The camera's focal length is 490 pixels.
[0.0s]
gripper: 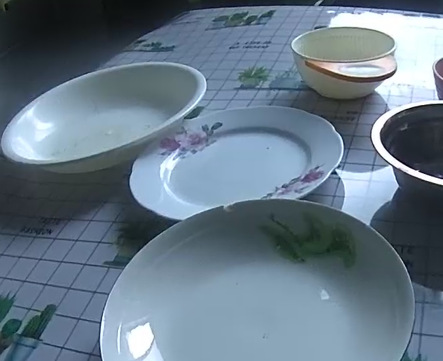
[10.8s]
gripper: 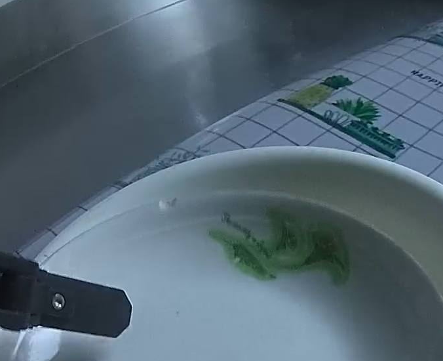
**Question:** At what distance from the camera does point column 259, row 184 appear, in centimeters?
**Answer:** 24.2 cm

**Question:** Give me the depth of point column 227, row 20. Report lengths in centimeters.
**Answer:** 70.3 cm

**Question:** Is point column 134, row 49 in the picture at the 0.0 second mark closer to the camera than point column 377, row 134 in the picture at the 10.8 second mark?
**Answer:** Nope

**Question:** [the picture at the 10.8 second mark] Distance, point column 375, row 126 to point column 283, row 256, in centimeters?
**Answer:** 16.7 cm

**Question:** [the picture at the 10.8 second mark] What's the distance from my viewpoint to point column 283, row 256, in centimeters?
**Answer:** 19.2 cm

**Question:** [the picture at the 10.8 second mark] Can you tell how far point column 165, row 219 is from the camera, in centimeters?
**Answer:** 21.3 cm

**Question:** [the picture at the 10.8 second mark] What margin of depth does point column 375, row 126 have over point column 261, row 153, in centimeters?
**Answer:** 7.1 cm

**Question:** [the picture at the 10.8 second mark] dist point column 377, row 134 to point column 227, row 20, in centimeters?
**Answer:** 44.9 cm

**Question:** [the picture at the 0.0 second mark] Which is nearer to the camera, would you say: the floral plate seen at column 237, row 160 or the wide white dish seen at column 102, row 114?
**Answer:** The floral plate

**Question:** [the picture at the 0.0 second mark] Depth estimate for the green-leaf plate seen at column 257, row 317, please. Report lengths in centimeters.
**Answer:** 28.4 cm

